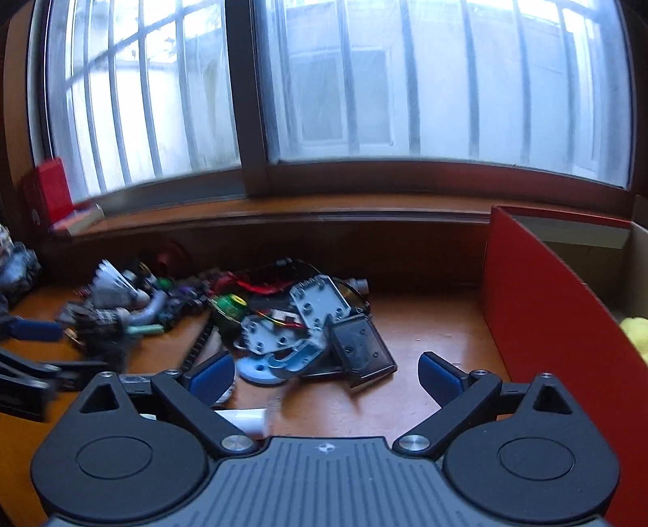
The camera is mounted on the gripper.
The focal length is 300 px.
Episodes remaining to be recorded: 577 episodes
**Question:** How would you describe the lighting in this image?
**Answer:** Bright light enters from behind through the window, leaving parts of the foreground comparatively dark.

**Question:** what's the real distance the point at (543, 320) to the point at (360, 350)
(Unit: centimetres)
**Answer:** approximately 15cm

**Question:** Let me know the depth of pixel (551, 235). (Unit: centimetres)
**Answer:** approximately 27cm

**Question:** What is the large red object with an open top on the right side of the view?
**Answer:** A red box

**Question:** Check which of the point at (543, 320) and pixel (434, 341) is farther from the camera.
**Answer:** pixel (434, 341)

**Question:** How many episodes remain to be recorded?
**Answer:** 577 episodes

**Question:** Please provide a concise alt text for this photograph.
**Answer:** A robotic gripper faces a cluttered wooden surface with assorted small parts beneath a window.

